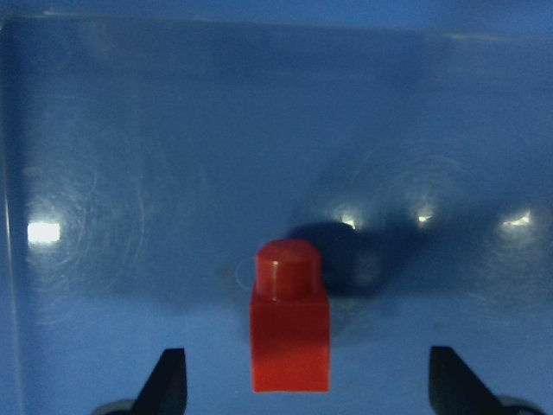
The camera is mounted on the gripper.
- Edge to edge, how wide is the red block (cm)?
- 3.0cm
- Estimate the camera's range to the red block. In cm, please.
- 15.1cm
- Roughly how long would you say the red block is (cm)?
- 6.0cm
